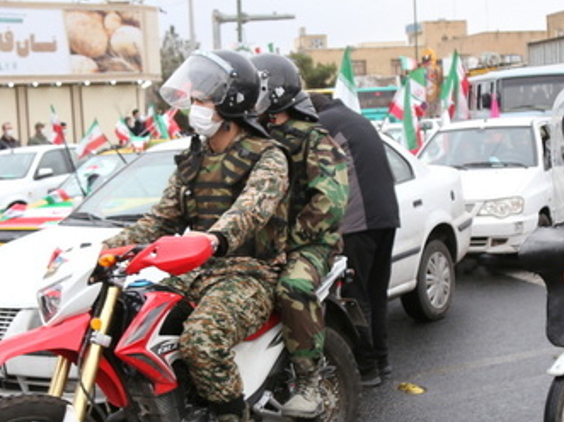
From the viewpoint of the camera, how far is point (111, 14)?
4300cm

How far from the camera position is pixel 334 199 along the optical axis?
4.01 metres

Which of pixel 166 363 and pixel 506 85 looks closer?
pixel 166 363

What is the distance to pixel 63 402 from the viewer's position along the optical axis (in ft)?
10.8

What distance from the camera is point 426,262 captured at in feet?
25.5

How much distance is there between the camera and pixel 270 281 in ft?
12.8

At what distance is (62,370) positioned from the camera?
3.40m

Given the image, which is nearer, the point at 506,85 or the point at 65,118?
the point at 506,85

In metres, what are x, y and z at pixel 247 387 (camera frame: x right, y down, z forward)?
(-0.14, 0.72, 3.85)

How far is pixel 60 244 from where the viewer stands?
226 inches

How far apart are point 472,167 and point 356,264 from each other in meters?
5.61

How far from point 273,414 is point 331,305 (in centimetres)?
78

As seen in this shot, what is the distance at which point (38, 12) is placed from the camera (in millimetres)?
40640

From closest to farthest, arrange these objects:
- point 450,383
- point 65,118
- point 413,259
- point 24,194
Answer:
point 450,383, point 413,259, point 24,194, point 65,118

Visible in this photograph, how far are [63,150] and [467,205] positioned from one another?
953 cm

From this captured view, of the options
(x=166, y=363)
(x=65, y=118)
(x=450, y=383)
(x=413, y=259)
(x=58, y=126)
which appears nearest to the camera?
(x=166, y=363)

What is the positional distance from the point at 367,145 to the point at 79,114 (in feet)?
122

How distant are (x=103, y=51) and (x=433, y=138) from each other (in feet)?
107

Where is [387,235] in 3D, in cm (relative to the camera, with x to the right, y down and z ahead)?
(65, 15, 590)

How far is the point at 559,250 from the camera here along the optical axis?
4.15m

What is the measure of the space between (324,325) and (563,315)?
104 centimetres

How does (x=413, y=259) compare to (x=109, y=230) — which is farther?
(x=413, y=259)

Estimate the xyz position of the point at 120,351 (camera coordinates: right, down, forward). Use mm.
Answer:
(-578, 500, 3342)
